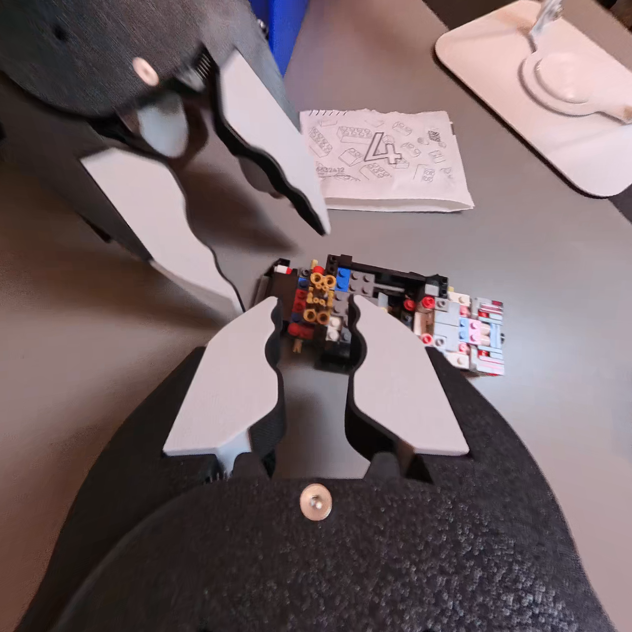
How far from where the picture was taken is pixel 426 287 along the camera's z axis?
16.7cm

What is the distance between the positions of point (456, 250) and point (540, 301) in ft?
0.237

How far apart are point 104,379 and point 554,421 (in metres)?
0.293

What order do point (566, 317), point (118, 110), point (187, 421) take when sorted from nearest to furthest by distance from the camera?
point (187, 421) < point (118, 110) < point (566, 317)

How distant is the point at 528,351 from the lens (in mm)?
189

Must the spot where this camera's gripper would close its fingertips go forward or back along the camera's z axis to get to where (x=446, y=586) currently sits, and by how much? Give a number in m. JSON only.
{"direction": "back", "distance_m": 0.104}

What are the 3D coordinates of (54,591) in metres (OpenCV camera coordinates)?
(-0.042, 0.044, 0.043)

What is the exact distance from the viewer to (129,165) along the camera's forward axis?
10.5 centimetres

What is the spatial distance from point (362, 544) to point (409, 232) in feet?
0.677

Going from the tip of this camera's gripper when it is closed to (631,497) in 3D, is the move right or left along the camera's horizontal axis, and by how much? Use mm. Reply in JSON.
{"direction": "right", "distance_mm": 199}

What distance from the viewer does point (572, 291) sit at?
20.4cm

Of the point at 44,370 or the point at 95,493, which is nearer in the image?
the point at 95,493

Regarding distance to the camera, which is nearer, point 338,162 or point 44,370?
point 44,370

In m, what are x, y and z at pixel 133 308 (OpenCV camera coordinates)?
(-0.123, -0.005, 0.178)

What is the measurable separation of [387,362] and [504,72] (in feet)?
1.144

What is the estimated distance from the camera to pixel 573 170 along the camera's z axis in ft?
0.763

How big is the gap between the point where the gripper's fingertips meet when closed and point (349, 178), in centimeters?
12.3

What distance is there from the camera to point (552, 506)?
5.3 centimetres

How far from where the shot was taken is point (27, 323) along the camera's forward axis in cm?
17.1

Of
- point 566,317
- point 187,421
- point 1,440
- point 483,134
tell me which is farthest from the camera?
point 483,134

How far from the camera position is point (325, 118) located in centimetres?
22.9

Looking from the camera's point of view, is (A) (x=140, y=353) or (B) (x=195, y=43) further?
(A) (x=140, y=353)

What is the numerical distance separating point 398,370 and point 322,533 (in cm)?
5.0

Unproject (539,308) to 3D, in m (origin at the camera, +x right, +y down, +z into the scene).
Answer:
(0.167, -0.005, 0.198)

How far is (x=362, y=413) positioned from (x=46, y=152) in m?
0.136

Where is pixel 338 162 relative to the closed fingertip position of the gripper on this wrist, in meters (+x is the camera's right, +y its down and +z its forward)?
(0.018, -0.118, 0.073)

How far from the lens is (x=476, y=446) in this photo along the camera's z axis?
0.063m
